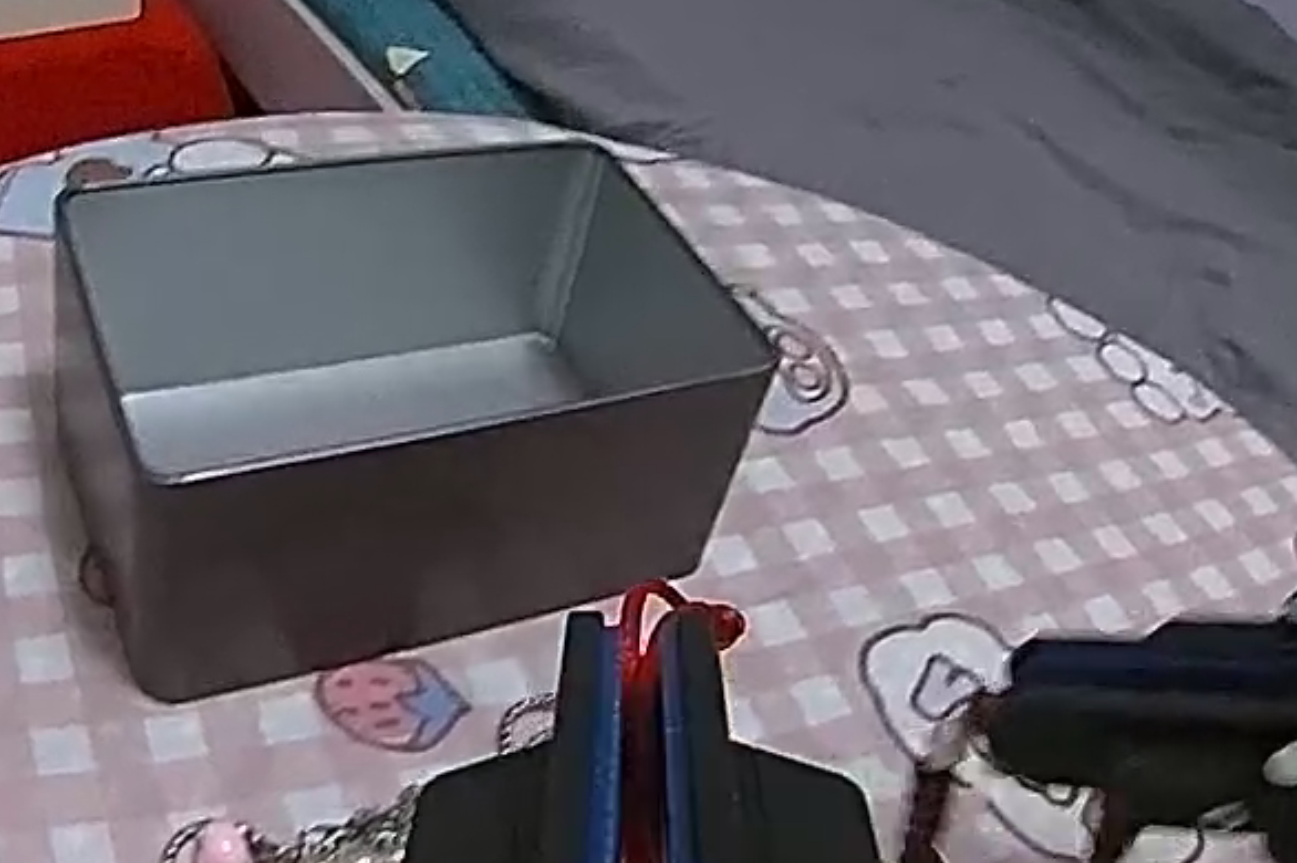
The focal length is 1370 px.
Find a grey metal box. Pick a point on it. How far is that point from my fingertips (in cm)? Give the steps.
Where the fingertips would meet: pixel (635, 668), depth ≈ 13.1 cm
Grey metal box: pixel (490, 370), depth ≈ 37.2 cm
Ahead = object depth - fingertip depth = 37.2 - 13.1 = 24.1 cm
Right of the fingertips ≈ -4.0 cm
Down from the fingertips ≈ -1.9 cm
Straight-line distance = √(ahead² + right² + down²) = √(24.1² + (-4.0)² + (-1.9)²) = 24.5 cm
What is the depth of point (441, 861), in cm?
8.8
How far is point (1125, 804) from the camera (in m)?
0.173
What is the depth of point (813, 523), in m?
0.358
